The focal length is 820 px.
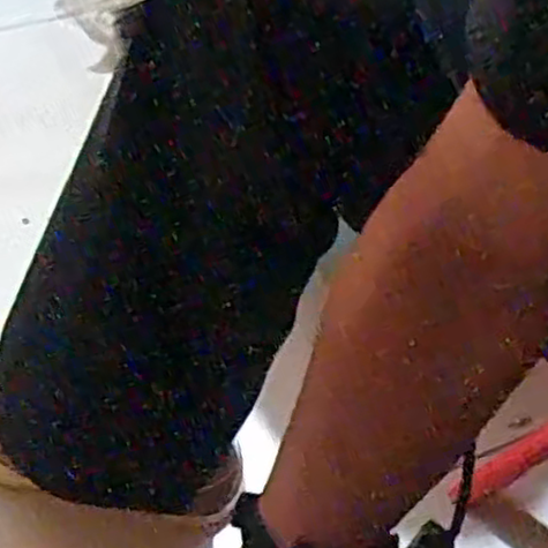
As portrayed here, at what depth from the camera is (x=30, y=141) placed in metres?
1.071

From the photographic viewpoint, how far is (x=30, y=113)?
1.064 m

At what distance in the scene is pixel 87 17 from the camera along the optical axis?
1.088 metres

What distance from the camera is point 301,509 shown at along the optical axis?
1.283 ft

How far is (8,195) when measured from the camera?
901 mm

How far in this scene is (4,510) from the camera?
2.183 feet
